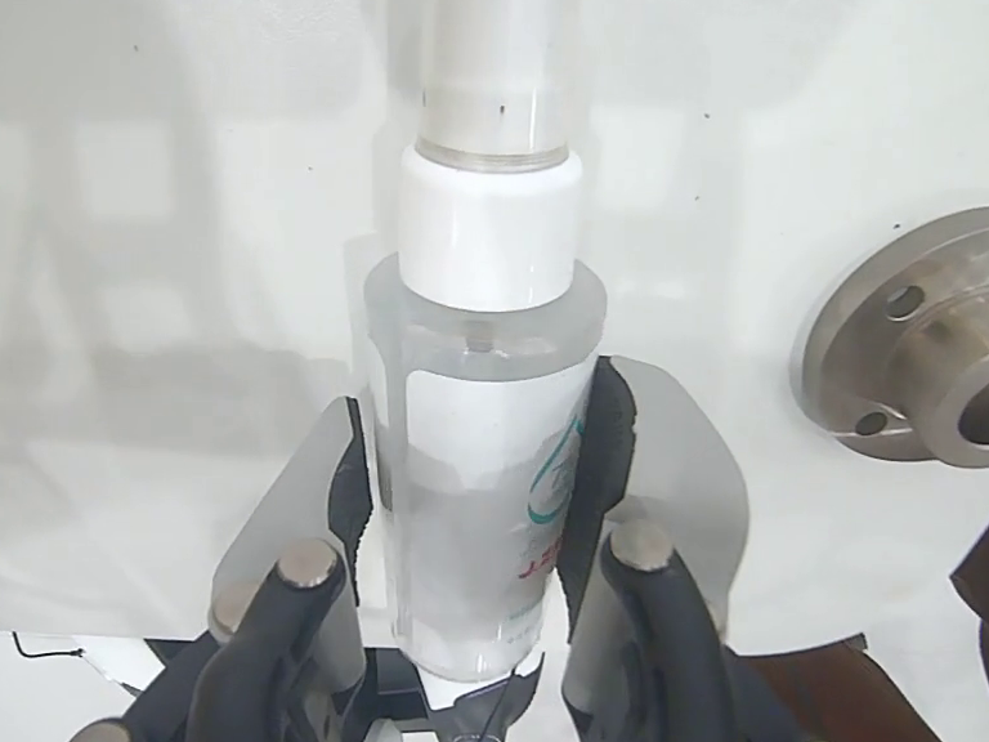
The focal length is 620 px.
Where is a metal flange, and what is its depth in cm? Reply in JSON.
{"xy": [956, 349], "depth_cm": 10.3}
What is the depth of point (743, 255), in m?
0.113
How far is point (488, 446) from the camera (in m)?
0.096
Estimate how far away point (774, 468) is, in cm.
14.7
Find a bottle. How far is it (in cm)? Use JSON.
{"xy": [486, 316], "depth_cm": 8.7}
